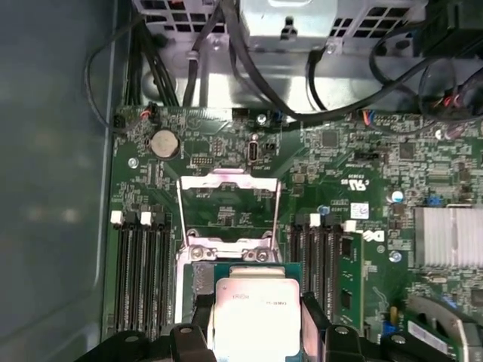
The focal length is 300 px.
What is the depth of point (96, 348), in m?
0.10
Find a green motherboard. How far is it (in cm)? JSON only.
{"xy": [355, 184], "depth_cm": 22.2}
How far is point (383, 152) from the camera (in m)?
0.22
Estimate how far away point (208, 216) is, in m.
0.22
